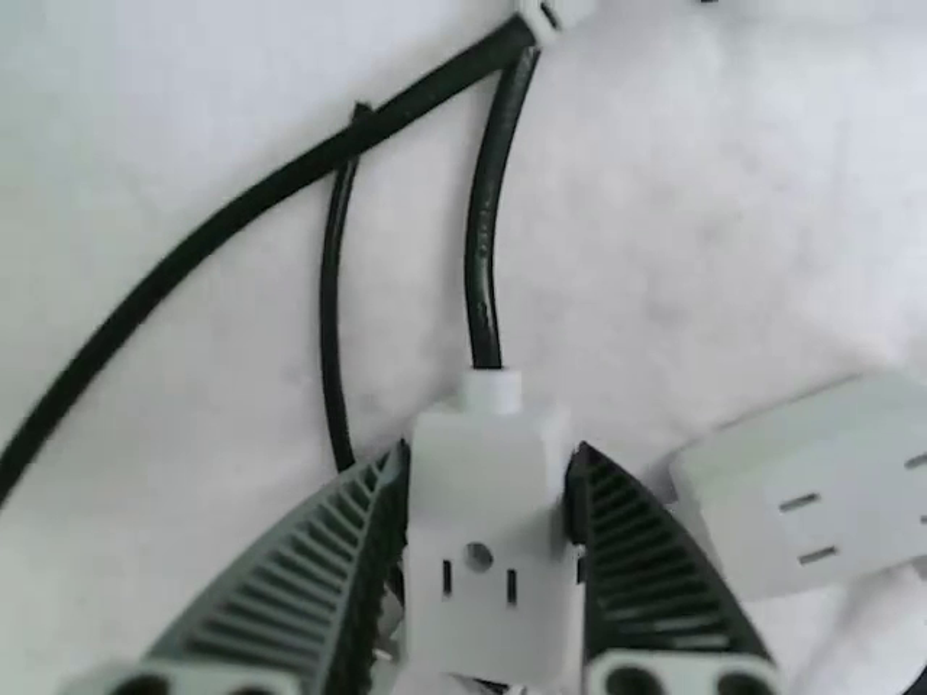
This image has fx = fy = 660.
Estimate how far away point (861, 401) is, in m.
0.127
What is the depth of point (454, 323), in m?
0.148
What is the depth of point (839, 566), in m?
0.131
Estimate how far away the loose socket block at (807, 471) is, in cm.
13.1
